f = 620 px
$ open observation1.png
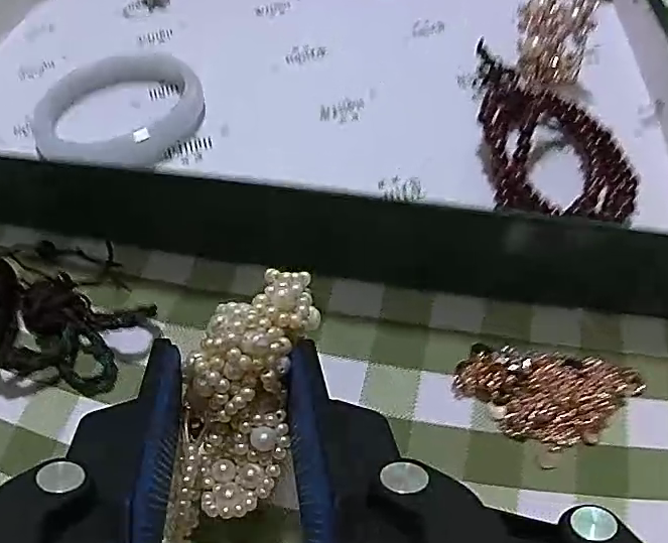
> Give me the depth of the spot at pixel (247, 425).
13.1 cm.
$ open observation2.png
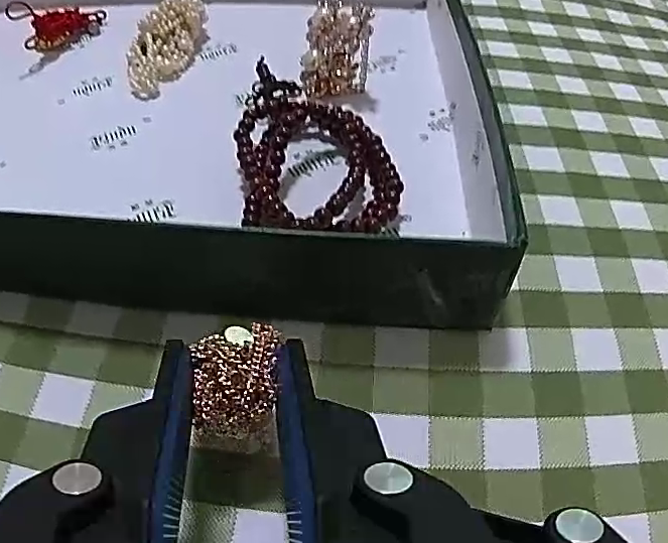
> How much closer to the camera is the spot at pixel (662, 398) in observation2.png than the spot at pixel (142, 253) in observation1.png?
3.0 cm.
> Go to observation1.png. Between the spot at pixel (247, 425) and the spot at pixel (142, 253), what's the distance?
8.0 cm.
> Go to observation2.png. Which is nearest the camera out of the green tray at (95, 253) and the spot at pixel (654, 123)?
The green tray at (95, 253).
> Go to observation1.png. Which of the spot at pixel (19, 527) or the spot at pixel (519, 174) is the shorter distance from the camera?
The spot at pixel (19, 527).
